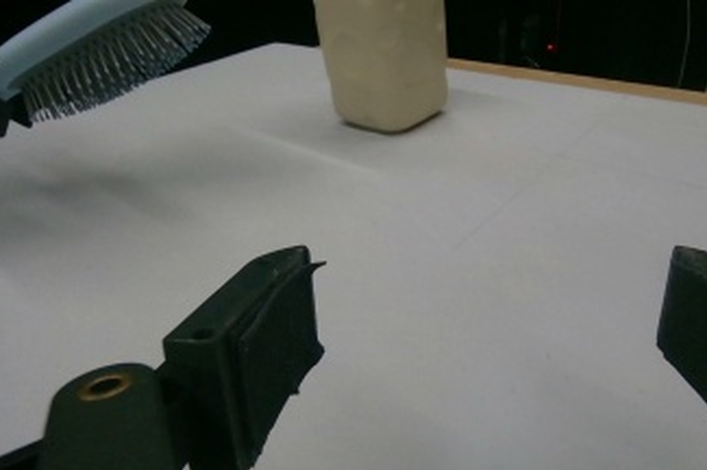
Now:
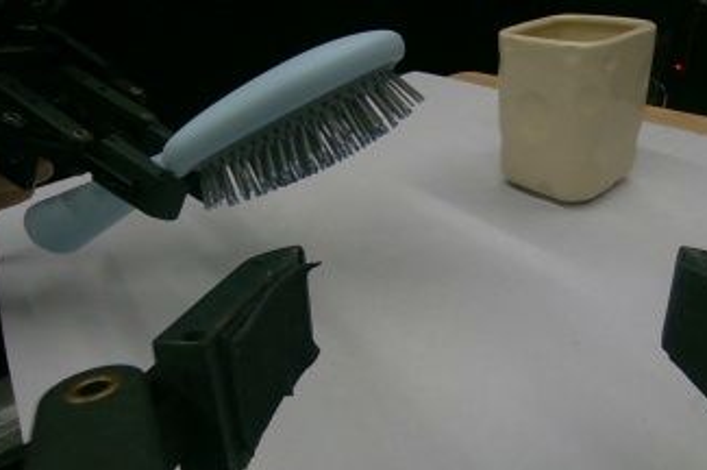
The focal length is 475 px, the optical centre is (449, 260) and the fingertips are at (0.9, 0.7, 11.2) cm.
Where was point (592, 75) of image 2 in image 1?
[385, 14]
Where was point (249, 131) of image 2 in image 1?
[62, 45]
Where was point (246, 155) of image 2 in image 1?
[63, 71]
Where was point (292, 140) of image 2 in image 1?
[102, 57]
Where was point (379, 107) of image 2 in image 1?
[171, 31]
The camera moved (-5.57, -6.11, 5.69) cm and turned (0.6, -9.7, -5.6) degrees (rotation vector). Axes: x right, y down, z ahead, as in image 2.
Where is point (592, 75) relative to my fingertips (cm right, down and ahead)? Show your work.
Same point in image 1: (385, 14)
Lens distortion: small
Without the rotation = (385, 14) rotated by (-0.6, 9.7, 5.6) degrees = (490, 20)
Parallax in x = 490 - 592 = -102 px
Pixels from centre = 490 - 449 = 41 px
Depth = (focal length × move right - pixels from centre × move ahead) / parallax = (475 × (-5.57) - 41 × 5.69) / (-102) = (-2645.75 - 233.29) / (-102) = -2879.04 / (-102) = 28.2 cm
Right of the camera ≈ 8.6 cm
Down from the camera ≈ -11.1 cm
From the fingertips = (right, down, depth) - fingertips = (8.6, -11.1, 28.2) - (0.9, 0.7, 11.2) = (7.7, -11.8, 17.0) cm
Is that point where the fingertips would close? no
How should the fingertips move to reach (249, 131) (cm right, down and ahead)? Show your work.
Same point in image 1: (62, 45)
Lens distortion: small
Without the rotation = (62, 45) rotated by (-0.6, 9.7, 5.6) degrees = (201, 44)
Parallax in y = 44 - 131 = -87 px
Pixels from centre = 44 - 260 = -216 px
Depth = (focal length × move down - pixels from centre × move ahead) / parallax = (475 × (-6.11) - (-216) × 5.69) / (-87) = (-2902.25 - (-1229.04)) / (-87) = -1673.21 / (-87) = 19.2 cm
Right of the camera = (x - centre x) × depth / focal length = (249 - 449) × 19.2 / 475 = -8.1 cm
Down from the camera = (y - centre y) × depth / focal length = (131 - 260) × 19.2 / 475 = -5.2 cm
From the fingertips = (right, down, depth) - fingertips = (-8.1, -5.2, 19.2) - (0.9, 0.7, 11.2) = (-9.0, -5.9, 8.0) cm
Is that point where the fingertips would close? no
